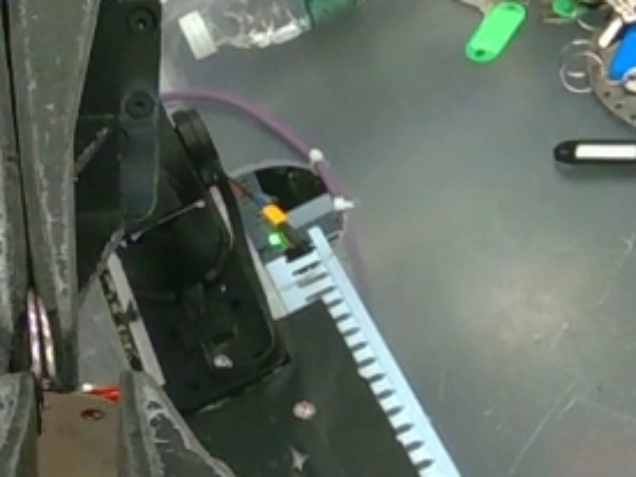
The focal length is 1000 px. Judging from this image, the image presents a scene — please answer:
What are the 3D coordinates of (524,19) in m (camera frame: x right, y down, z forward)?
(0.122, -0.135, 0.667)

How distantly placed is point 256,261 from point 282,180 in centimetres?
5.6

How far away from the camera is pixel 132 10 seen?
209mm

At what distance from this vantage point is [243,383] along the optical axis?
54.7 centimetres

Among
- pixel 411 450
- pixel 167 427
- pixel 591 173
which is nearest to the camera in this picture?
pixel 167 427

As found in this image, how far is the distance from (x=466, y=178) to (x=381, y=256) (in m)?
0.068

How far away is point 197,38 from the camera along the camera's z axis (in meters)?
0.684

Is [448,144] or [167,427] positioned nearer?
[167,427]

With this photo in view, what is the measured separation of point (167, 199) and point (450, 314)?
16.4 cm

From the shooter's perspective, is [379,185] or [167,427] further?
[379,185]

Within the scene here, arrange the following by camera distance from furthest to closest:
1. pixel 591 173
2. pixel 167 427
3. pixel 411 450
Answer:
pixel 591 173
pixel 411 450
pixel 167 427

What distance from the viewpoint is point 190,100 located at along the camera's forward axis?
699 mm

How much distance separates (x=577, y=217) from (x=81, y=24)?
442 millimetres

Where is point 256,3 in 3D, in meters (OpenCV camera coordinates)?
(-0.043, -0.157, 0.678)

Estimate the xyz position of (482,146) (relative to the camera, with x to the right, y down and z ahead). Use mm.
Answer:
(91, -53, 618)

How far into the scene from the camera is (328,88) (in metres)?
0.676

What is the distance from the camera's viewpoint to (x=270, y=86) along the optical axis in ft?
2.263

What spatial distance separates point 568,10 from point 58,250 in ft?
1.820

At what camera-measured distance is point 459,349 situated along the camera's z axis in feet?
1.779

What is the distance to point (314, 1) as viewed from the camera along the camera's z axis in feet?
2.216

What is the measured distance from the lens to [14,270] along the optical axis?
14.9 centimetres

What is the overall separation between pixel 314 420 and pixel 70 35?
389 millimetres
